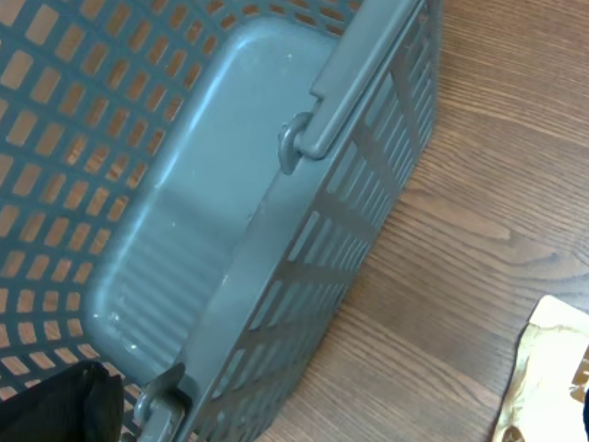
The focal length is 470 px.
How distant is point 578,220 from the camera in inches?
14.04

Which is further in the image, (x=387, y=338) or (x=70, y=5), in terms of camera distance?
(x=387, y=338)

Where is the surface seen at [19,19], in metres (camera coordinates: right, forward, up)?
(-0.172, 0.315, 0.127)

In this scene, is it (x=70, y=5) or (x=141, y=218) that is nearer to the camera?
(x=70, y=5)

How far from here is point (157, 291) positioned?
18.58 inches

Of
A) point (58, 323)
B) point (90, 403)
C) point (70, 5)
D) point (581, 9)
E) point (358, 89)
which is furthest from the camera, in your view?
point (58, 323)

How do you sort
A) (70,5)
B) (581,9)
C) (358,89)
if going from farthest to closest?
1. (581,9)
2. (70,5)
3. (358,89)

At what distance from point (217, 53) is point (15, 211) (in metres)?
0.23

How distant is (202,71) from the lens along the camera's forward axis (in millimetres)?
473

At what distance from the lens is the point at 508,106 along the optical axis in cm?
39.2

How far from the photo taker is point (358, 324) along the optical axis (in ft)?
1.34

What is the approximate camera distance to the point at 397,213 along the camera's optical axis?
1.353 feet

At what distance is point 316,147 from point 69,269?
380 mm

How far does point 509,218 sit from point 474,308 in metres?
0.08

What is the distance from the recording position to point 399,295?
0.40m

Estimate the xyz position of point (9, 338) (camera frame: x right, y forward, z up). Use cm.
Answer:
(-23.2, 40.8, -9.6)

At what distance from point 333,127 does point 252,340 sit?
0.372 ft

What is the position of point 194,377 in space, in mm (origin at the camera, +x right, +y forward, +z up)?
(-32, 158, -51)

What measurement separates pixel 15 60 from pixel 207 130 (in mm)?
184

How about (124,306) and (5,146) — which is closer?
(5,146)

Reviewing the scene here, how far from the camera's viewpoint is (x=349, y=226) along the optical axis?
279 mm

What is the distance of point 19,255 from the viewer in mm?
407

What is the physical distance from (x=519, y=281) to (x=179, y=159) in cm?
33.9
